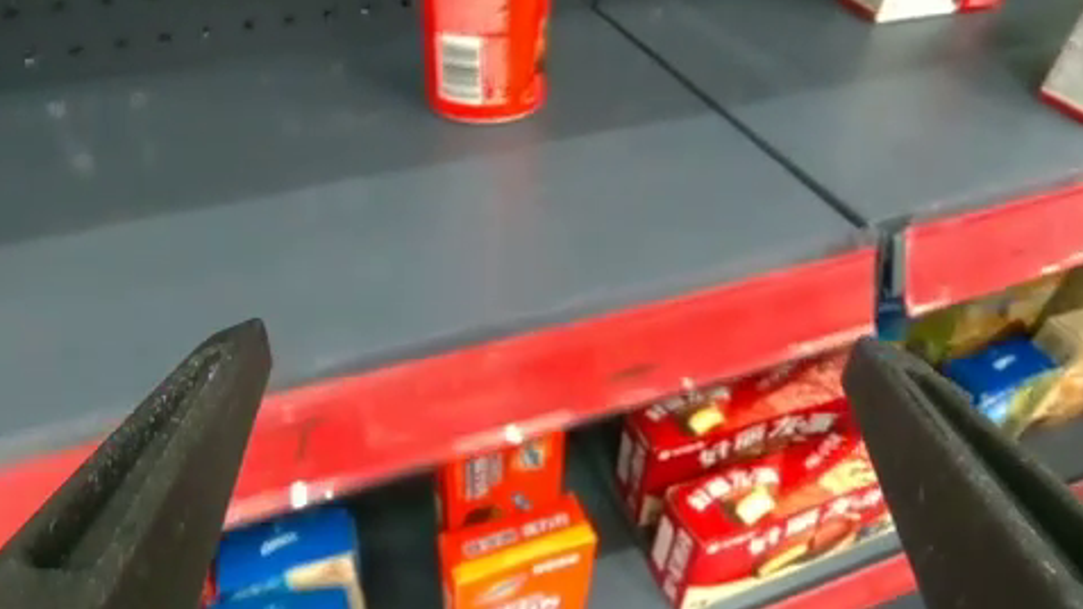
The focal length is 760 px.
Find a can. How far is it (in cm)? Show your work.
Position in the image: (464, 42)
Endpoints: (427, 49), (546, 49)
Span in pixels = 546 - 427 = 119 px
Physical span ≈ 6.0 cm
Depth = focal length * physical span / span in pixels = 760 * 6.0 / 119 = 38.3 cm
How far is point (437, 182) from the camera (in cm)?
36.5
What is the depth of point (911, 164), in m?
0.376
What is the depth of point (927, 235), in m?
0.343
